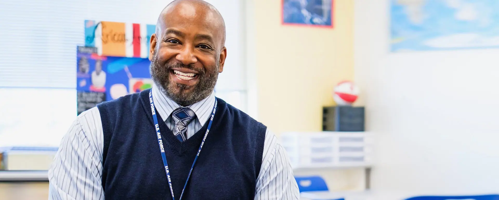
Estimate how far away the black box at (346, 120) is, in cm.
427.3
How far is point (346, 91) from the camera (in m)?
4.262
